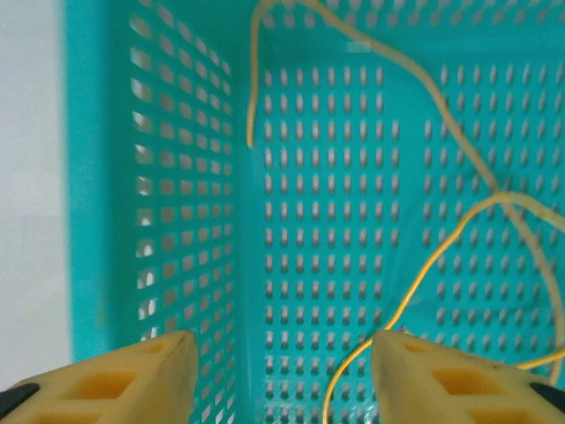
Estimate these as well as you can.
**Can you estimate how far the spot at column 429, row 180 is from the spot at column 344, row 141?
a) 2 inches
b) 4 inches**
a)

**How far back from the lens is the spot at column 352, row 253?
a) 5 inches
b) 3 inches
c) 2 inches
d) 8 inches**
d)

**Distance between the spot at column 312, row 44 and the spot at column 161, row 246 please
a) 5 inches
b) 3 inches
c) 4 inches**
a)

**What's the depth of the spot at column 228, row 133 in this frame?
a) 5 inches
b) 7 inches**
b)

